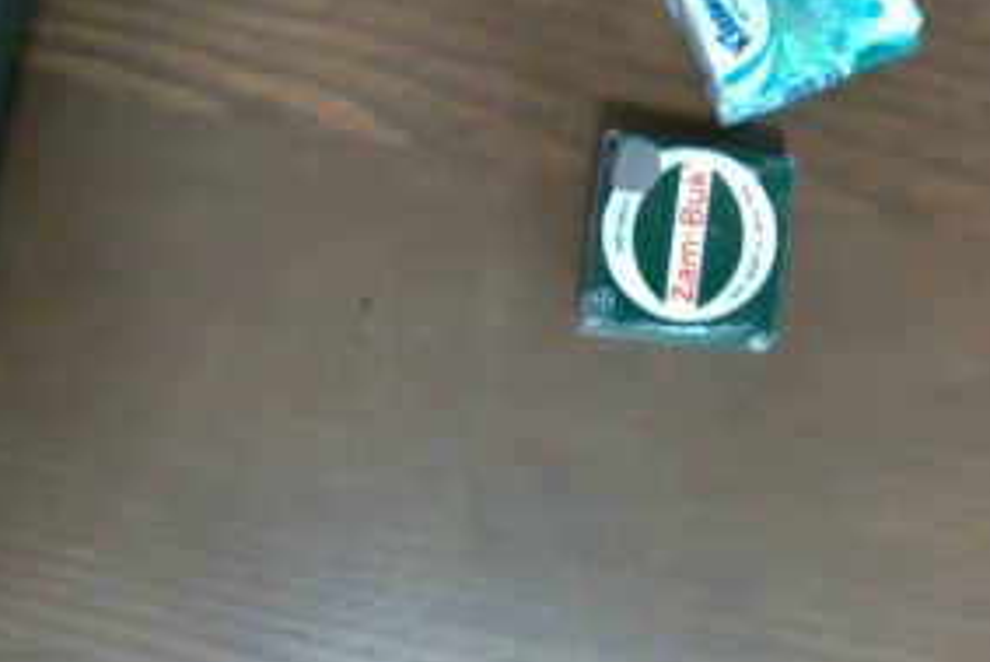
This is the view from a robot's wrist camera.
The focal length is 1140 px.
**Question:** need width of the small green box at [697, 197]
In cm, please.
**Answer:** 6.1

